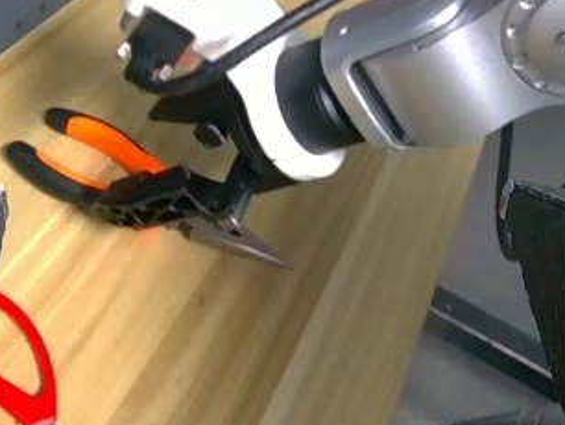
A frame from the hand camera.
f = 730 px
The point at (x=316, y=357) — depth?
(A) 13cm
(B) 8cm
(C) 21cm
(D) 36cm
Answer: D
Work out how far the point at (x=392, y=344) is from the camera's viewpoint.
(A) 37cm
(B) 118cm
(C) 66cm
Answer: A
How far would I have to move to get from the point at (x=431, y=91) to the point at (x=100, y=257) in a straight line?
(A) 28cm
(B) 18cm
(C) 45cm
Answer: B
Is the distance from the camera to the point at (x=100, y=257) smaller than the distance from the camera to the point at (x=263, y=19)?
(A) No
(B) Yes
Answer: A
How far is the point at (x=431, y=91) beyond the point at (x=547, y=244) as seen from the camera?
(A) 17cm
(B) 8cm
(C) 12cm
Answer: A
At what distance from the camera does the point at (x=344, y=84) appear?
(A) 28cm
(B) 15cm
(C) 4cm
(D) 8cm
Answer: A
what's the real distance the point at (x=547, y=244) to the point at (x=263, y=19)
(A) 44cm
(B) 21cm
(C) 92cm
Answer: B
